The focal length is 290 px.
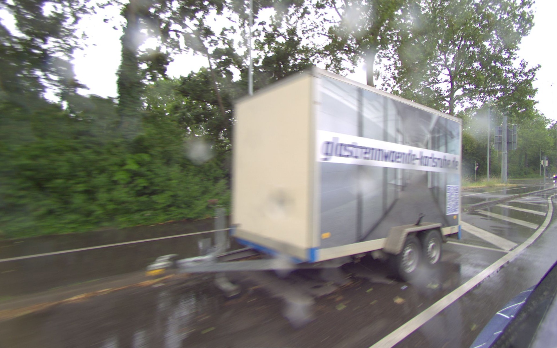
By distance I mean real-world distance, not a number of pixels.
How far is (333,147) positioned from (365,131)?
0.66 meters

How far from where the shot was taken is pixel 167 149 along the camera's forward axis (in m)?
9.43

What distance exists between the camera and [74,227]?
634 centimetres

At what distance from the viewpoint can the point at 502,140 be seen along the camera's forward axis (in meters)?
33.0

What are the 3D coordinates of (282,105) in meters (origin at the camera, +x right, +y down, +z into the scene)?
(0.10, -0.83, 3.82)

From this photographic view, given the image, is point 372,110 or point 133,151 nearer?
point 372,110

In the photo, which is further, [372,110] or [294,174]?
[372,110]

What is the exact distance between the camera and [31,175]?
5952mm

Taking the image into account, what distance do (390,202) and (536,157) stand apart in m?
92.3

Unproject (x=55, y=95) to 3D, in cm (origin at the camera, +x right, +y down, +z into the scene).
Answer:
(-798, -265, 1049)

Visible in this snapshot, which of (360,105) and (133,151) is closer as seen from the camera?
(360,105)

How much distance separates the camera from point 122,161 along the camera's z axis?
784cm

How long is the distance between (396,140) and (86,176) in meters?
6.83

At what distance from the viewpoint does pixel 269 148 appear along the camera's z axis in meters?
4.04

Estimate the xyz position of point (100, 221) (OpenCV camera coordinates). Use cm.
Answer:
(-412, 115, 680)

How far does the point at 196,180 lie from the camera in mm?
10470

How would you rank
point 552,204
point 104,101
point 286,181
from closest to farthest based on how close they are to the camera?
1. point 286,181
2. point 104,101
3. point 552,204

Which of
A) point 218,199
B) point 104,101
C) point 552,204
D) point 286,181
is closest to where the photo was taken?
point 218,199

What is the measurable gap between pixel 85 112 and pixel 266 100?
653cm

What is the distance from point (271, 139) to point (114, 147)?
18.0 ft

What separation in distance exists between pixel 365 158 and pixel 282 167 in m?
1.11

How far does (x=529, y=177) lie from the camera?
57858mm

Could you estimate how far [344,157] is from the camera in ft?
11.8
